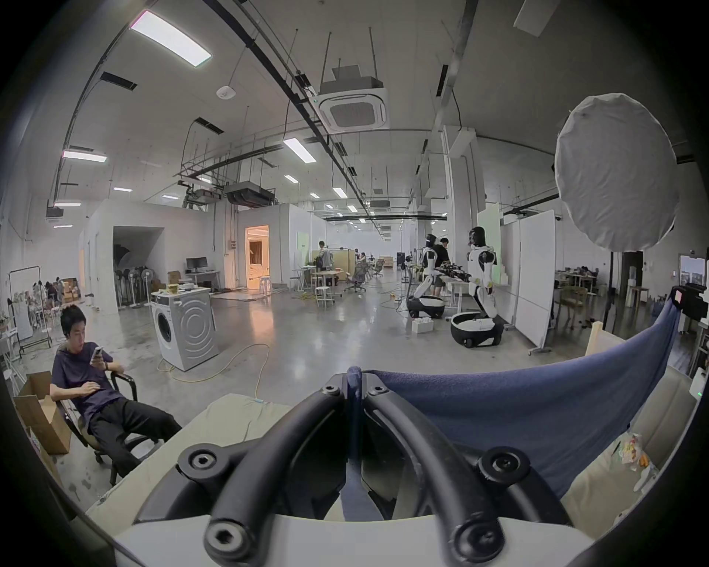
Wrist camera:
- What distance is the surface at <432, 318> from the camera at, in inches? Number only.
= 141.7
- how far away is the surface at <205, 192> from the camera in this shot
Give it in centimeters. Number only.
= 539.6
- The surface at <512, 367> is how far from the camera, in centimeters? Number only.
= 176.6
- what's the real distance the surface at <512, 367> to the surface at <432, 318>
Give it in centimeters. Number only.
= 188.7
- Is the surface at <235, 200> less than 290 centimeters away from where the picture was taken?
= no
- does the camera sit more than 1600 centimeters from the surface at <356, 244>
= no
